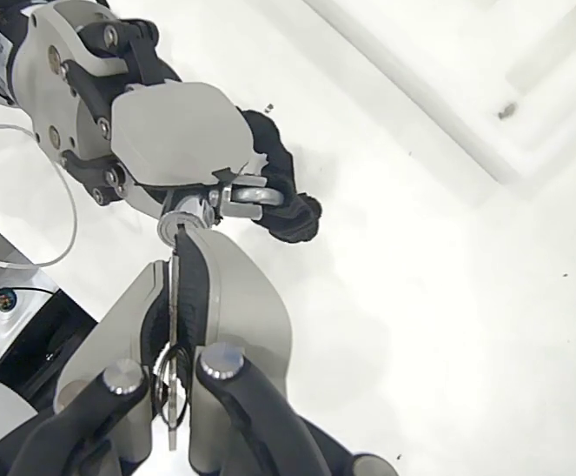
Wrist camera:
1. I'd like the distance from the camera to the spot at pixel (239, 357). Give it in cm. Leave out the unit.
8.7
2. I'd like the distance from the camera to the key at (173, 313). Give it in cm. Leave out the unit.
11.7
3. I'd like the distance from the camera to the spot at pixel (380, 300). Give it in cm. Leave out the unit.
42.7
